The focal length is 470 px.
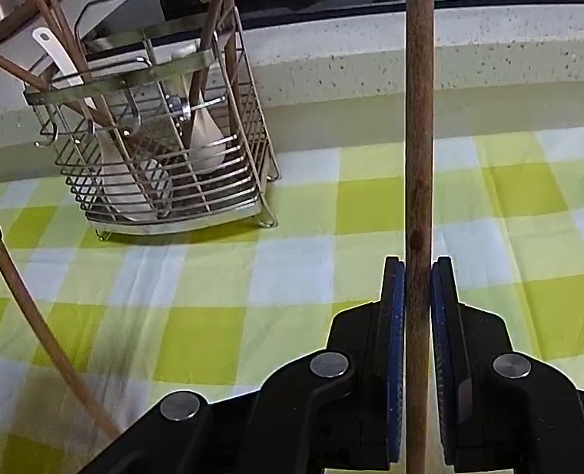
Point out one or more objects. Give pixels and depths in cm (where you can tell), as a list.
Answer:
- white spoon (205,142): 29.7 cm
- wire utensil basket (163,150)
- speckled counter (562,50): 28.4 cm

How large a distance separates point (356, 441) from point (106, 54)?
1.216ft

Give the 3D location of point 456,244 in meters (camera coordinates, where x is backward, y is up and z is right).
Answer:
(-0.305, -0.007, 0.109)

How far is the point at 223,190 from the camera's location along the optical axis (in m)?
0.33

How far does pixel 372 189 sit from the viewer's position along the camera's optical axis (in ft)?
1.19

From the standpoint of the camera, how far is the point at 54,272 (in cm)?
37.8

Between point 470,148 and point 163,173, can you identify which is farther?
point 470,148

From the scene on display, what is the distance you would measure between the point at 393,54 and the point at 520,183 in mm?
138

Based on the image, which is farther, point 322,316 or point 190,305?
point 190,305

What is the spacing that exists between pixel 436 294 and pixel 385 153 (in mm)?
297

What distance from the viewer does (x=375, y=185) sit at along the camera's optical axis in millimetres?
363

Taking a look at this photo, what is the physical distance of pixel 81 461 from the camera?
25.3 centimetres

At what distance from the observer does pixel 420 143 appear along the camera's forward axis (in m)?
0.10

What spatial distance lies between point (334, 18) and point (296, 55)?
0.07 m

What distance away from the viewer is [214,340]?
11.76 inches

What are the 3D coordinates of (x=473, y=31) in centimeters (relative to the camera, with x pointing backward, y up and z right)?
(-30.7, 15.1, 13.0)

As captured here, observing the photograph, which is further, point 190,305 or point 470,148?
point 470,148

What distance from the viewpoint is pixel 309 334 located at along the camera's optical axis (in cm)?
28.7
